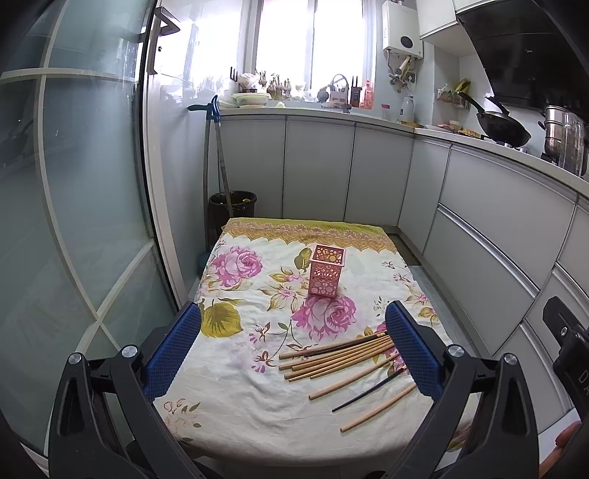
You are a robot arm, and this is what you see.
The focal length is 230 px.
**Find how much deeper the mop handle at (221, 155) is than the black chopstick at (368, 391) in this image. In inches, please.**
approx. 21.4 in

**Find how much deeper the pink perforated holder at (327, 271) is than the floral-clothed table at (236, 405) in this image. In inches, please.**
approx. 8.7 in

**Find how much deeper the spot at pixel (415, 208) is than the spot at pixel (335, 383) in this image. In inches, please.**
approx. 35.9 in

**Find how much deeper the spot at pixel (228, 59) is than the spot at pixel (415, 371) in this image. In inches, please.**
approx. 40.3 in

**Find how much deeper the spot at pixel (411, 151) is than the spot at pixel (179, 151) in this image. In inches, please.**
approx. 18.9 in

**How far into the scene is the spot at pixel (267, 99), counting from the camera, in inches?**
approx. 51.2 in

